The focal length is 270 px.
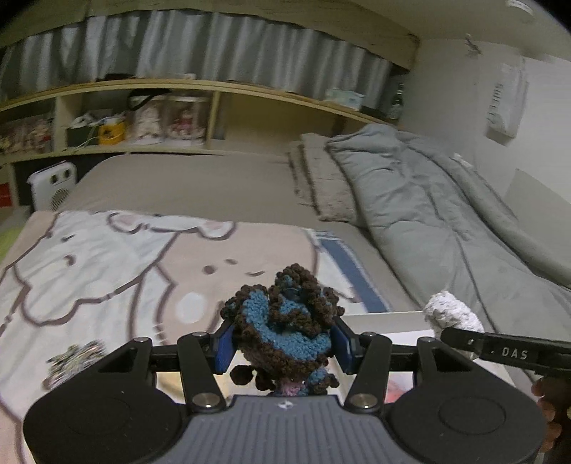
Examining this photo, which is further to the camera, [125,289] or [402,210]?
[402,210]

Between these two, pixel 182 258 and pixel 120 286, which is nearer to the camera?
pixel 120 286

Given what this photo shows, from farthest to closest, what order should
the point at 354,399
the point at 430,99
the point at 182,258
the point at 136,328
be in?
the point at 430,99
the point at 182,258
the point at 136,328
the point at 354,399

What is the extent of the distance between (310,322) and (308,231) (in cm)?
53.4

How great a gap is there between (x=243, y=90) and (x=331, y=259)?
74.4cm

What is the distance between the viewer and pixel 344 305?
0.459m

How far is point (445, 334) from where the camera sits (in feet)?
0.617

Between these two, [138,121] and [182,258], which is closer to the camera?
[182,258]

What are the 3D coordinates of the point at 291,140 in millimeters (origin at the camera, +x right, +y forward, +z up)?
(26, 1254, 611)

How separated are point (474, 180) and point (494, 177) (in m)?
0.208

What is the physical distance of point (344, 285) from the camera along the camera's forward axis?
500mm

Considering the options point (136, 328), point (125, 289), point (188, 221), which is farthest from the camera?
point (188, 221)

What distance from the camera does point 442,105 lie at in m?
0.998

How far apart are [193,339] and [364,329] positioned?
13.90 inches

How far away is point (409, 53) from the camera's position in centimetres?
107.6

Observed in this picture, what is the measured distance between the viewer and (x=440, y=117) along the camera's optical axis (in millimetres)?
1029

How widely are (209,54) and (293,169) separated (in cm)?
72.6

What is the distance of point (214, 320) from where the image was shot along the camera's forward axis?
37.7 cm

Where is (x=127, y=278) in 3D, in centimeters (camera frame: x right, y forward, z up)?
(-26.6, 39.0, -2.9)

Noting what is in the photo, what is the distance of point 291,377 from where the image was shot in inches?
4.62

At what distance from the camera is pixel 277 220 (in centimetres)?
71.5

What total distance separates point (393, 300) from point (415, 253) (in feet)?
0.433

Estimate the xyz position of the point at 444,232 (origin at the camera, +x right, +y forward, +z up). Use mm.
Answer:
(415, 613, 76)
